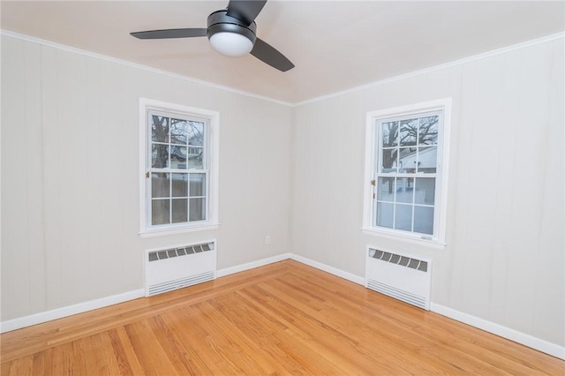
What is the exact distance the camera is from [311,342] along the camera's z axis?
2316mm

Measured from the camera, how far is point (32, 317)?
2473mm

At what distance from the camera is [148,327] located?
2496 millimetres

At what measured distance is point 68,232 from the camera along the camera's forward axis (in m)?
2.65

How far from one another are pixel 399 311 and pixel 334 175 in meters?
1.90

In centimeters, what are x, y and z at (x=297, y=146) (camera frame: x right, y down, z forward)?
(24, -70, 445)

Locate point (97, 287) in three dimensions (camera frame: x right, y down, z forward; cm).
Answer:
(-194, 104, 281)

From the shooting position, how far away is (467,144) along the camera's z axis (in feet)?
8.76

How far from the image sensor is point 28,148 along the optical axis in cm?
245

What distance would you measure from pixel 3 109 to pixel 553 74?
4664 mm

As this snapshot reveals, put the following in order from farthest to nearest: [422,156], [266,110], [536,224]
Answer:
[266,110]
[422,156]
[536,224]

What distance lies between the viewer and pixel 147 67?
3010mm

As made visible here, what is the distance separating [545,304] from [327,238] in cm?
233

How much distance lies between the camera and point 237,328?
2.49 metres

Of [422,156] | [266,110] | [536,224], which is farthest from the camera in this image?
[266,110]

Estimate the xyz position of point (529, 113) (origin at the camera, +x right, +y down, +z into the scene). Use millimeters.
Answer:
(2144, -648, 2324)

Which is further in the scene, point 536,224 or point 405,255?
point 405,255

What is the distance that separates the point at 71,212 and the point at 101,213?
0.80ft

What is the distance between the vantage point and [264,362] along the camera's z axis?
2064 millimetres

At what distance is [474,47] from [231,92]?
9.11 feet

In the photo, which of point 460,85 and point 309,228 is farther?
point 309,228

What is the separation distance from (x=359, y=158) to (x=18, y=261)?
12.4ft

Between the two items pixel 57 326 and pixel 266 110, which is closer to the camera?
pixel 57 326
